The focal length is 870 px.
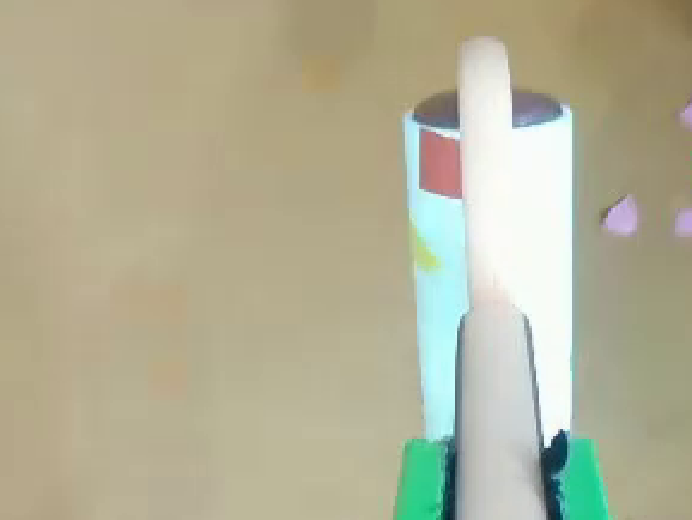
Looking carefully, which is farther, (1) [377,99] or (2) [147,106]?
(1) [377,99]

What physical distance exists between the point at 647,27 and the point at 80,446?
15.99 inches

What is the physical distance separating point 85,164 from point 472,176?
9.93 inches

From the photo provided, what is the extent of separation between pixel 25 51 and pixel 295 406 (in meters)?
0.235

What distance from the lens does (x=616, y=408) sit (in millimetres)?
608

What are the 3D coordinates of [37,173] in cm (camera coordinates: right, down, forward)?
(-13.7, -3.7, 36.8)

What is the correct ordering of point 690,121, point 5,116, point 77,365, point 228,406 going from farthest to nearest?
point 690,121 → point 228,406 → point 77,365 → point 5,116

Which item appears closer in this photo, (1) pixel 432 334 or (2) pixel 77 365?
(1) pixel 432 334

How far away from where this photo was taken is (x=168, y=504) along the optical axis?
45.3 centimetres

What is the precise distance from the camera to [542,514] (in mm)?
133

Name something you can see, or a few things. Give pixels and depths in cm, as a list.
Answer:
- lint roller (489, 212): 16.8 cm

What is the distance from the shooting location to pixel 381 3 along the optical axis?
417mm

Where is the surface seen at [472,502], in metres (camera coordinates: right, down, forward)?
(0.020, 0.039, 0.136)

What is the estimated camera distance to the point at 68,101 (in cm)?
36.4

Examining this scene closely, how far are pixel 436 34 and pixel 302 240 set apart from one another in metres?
0.126

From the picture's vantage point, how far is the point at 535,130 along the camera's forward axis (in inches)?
7.20

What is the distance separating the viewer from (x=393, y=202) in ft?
1.508

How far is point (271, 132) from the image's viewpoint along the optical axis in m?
0.414
